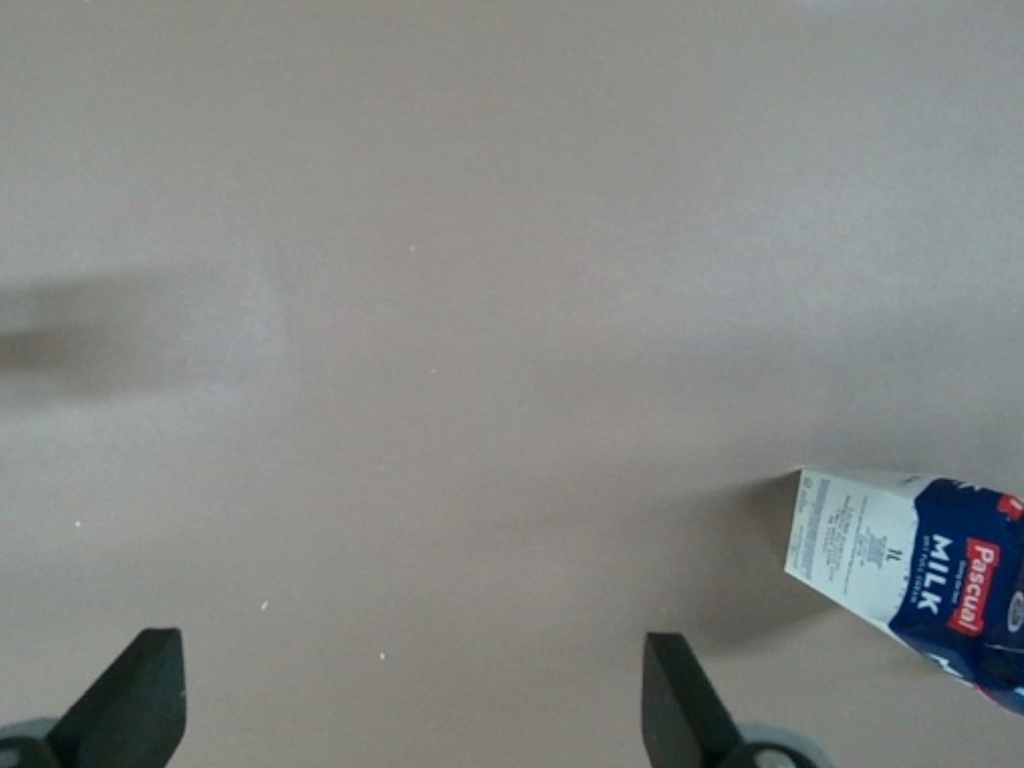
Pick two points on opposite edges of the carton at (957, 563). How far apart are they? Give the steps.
Real span ≈ 8.6 cm
Edges: (933, 659), (977, 489)
Apparent span = √((977 − 933)² + (659 − 489)²) = 176 px
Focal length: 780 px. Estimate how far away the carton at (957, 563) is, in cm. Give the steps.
Depth = focal length × real span / apparent span = 780 × 8.6 / 176 = 38.1 cm
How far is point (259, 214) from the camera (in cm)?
49.3
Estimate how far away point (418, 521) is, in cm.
50.5
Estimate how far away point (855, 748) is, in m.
0.525
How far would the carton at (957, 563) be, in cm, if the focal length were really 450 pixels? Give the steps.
Depth = focal length × real span / apparent span = 450 × 8.6 / 176 = 22.0 cm
